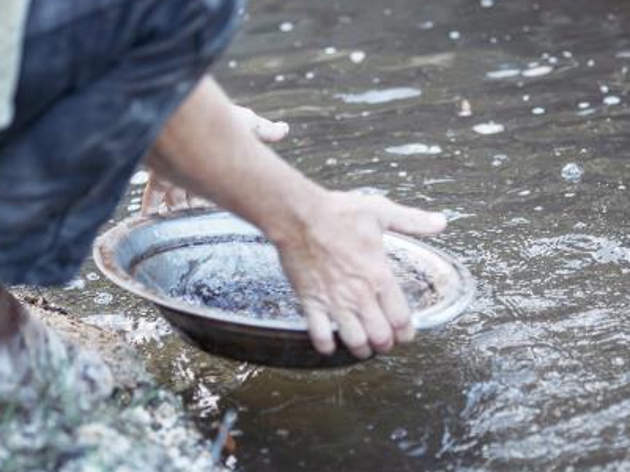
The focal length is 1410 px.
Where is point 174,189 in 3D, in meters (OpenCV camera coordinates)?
(-0.37, -0.12, 3.72)

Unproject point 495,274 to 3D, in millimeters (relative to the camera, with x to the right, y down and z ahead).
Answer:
(550, 118, 4327)

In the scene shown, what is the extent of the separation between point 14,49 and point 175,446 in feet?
3.93

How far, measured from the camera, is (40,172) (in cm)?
266

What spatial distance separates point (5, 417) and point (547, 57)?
12.0 feet

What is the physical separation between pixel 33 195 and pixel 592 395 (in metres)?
1.63

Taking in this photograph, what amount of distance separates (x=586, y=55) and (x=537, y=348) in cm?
254

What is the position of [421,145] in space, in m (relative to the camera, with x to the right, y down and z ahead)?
(0.40, -0.34, 5.31)

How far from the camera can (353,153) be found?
528 cm

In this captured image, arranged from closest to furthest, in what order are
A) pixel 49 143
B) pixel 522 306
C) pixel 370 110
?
pixel 49 143 → pixel 522 306 → pixel 370 110

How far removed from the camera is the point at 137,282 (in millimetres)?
3404

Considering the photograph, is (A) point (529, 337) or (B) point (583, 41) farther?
(B) point (583, 41)

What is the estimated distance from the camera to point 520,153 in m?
5.19

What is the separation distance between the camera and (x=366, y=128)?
18.1ft

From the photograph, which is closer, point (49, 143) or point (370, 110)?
point (49, 143)

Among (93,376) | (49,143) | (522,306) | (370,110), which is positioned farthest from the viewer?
(370,110)

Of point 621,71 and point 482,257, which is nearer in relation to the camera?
point 482,257

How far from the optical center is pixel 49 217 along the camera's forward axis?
2.75m

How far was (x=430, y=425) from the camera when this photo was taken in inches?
140

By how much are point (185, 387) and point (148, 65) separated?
4.42 feet

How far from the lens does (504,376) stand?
3733 millimetres

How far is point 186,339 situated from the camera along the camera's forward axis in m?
3.44

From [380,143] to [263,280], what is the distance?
1688 mm
